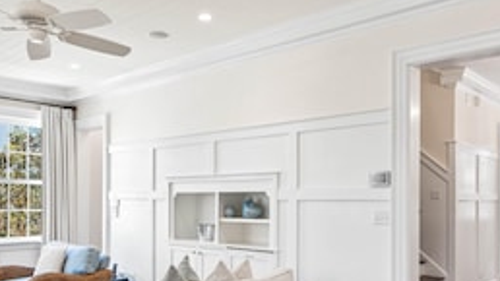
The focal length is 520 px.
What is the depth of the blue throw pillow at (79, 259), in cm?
512.9
